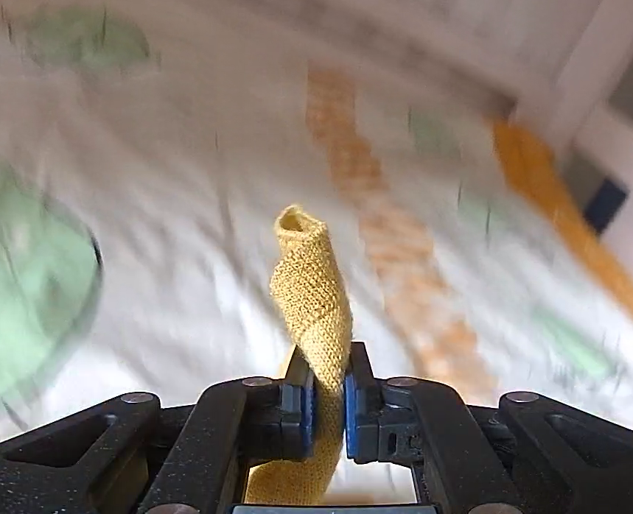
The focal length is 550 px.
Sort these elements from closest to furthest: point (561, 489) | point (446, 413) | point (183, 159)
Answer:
point (561, 489) < point (446, 413) < point (183, 159)

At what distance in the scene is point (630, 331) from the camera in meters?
0.628

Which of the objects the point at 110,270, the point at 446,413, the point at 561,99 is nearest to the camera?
the point at 446,413

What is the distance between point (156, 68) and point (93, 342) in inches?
19.52

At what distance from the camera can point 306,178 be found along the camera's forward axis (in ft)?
2.111

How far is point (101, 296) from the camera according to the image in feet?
1.122

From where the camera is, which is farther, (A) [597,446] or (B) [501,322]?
(B) [501,322]

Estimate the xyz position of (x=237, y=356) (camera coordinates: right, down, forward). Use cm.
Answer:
(-5.3, 6.7, 36.0)

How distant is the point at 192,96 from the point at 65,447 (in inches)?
25.66

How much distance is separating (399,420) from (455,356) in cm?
39.1

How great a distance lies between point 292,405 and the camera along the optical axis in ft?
0.344

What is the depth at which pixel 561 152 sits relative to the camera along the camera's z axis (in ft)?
3.604

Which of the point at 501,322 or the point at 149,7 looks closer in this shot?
the point at 501,322

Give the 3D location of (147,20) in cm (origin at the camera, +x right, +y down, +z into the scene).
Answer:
(-27.8, -38.2, 80.8)

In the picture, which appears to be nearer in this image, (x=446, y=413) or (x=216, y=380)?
(x=446, y=413)

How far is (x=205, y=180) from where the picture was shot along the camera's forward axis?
53.4 centimetres

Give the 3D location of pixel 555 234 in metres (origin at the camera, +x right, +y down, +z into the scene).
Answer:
(0.384, -0.034, 0.827)

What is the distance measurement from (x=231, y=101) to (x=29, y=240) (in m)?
0.426

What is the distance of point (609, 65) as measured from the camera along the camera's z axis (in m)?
1.010

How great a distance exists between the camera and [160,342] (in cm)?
33.8

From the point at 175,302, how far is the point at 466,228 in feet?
1.456

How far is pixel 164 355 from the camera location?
0.330 metres

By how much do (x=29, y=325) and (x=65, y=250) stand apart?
0.078 metres
